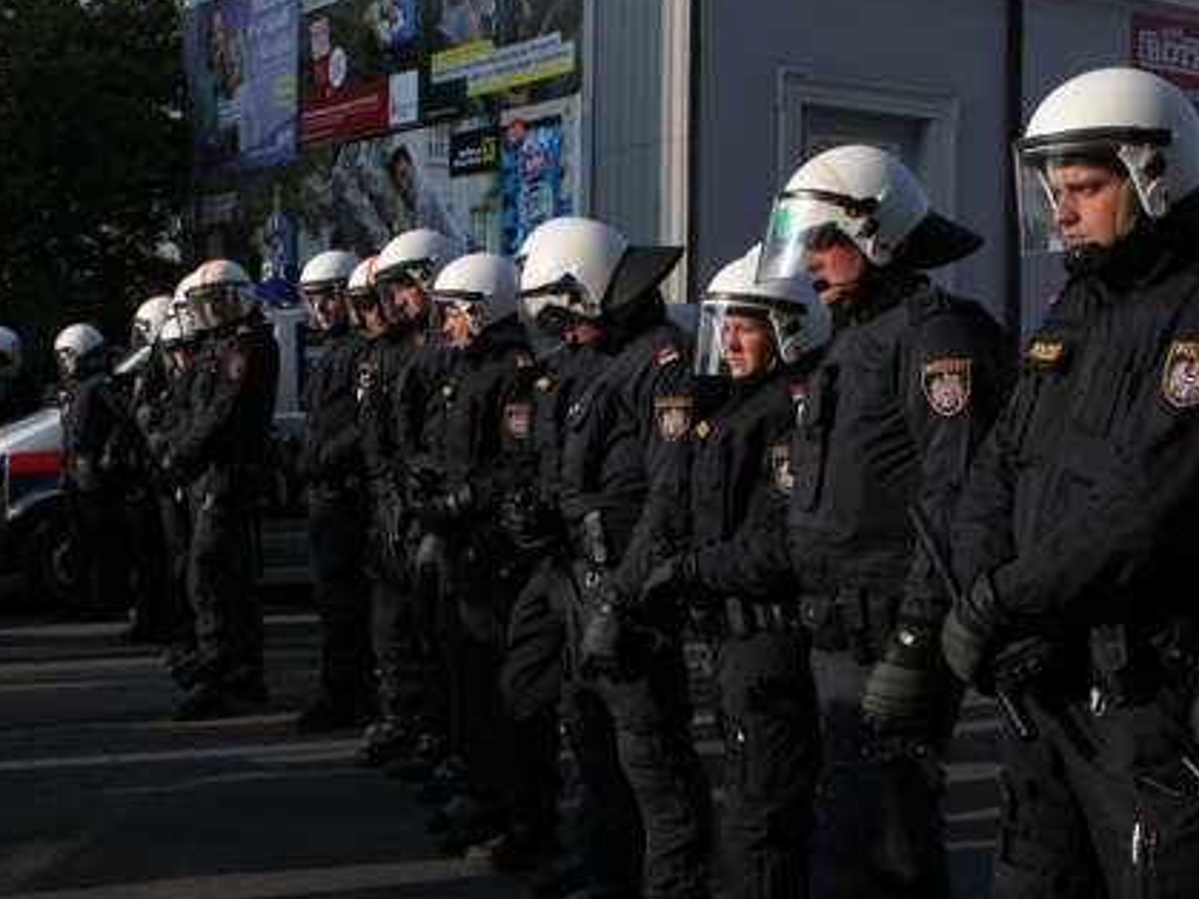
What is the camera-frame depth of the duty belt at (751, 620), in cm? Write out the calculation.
Edge pixels: (694, 623), (796, 612)
True span across the line of sight ≈ 23.9 cm
Span in pixels = √((796 − 694)² + (623 − 612)²) = 103 px
Focal length ≈ 1970 px
Depth = focal length × true span / span in pixels = 1970 × 23.9 / 103 = 457.1 cm
